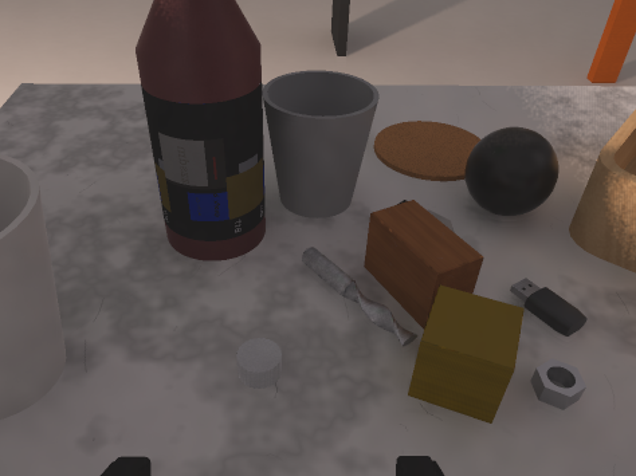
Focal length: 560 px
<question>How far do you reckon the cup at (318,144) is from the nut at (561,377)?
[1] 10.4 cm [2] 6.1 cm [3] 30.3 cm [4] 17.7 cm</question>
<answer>4</answer>
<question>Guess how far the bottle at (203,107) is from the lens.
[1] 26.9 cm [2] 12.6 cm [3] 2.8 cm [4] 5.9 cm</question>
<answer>1</answer>
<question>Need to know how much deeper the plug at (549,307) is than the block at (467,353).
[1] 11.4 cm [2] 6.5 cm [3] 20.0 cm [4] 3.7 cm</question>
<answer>2</answer>
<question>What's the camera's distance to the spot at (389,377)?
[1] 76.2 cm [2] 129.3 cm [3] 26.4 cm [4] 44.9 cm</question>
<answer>3</answer>
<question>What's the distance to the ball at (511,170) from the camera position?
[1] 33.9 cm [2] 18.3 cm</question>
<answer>1</answer>
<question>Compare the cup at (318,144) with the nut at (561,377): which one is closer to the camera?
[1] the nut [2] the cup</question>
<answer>1</answer>
